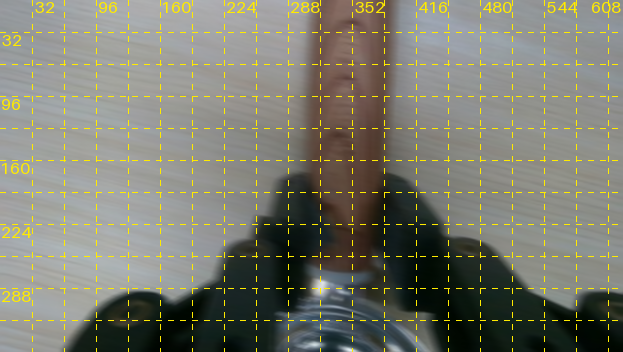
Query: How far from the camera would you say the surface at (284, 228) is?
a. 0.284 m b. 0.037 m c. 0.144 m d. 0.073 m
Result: d
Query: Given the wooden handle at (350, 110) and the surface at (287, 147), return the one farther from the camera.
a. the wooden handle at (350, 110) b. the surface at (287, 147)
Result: b
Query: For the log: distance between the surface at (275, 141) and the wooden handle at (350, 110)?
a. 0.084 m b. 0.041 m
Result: b
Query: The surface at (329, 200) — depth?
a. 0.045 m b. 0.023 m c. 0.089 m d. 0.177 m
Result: c
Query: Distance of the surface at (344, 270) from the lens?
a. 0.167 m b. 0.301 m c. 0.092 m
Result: c
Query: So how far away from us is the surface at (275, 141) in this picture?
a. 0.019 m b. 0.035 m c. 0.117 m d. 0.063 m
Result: c
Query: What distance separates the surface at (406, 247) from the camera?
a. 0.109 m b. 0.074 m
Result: b
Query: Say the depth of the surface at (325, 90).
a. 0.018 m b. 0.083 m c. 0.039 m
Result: b
